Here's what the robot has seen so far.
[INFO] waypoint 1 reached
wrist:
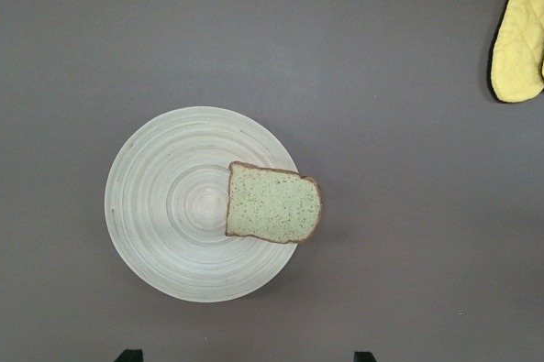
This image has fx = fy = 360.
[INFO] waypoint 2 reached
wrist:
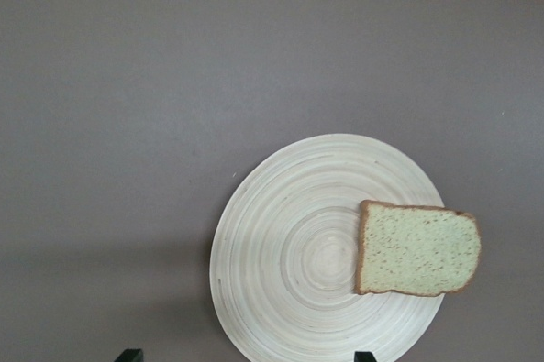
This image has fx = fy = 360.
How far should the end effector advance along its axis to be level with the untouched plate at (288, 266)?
10.4 inches
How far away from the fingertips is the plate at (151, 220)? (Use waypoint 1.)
17.1 inches
